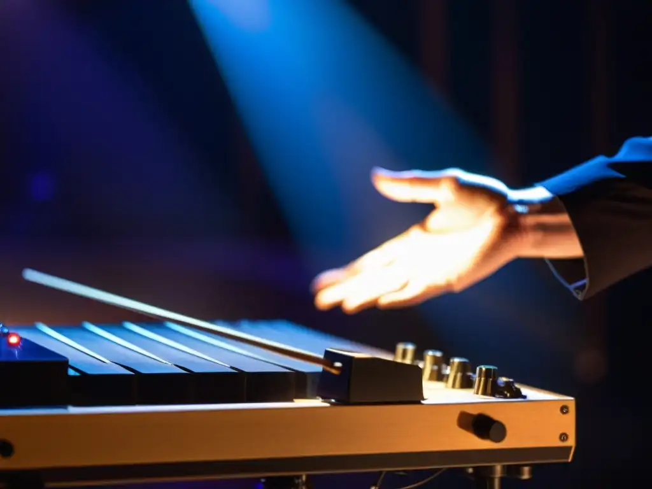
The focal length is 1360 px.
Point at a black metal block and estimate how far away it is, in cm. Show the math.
Pixel: (369, 380)
Edge pixels: (321, 376), (423, 384)
Span in the image = √((423 - 321)² + (384 - 376)²) = 102 px
Real span ≈ 7.4 cm
Depth = focal length × real span / span in the image = 1360 × 7.4 / 102 = 98.7 cm
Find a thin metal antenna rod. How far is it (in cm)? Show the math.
Pixel: (174, 318)
Edge pixels: (23, 273), (338, 370)
Span in the image = √((338 - 23)² + (370 - 273)²) = 330 px
Real span ≈ 25.5 cm
Depth = focal length × real span / span in the image = 1360 × 25.5 / 330 = 105.1 cm
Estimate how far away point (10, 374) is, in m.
0.924
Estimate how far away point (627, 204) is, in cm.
114.6
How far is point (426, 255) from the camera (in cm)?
123.5
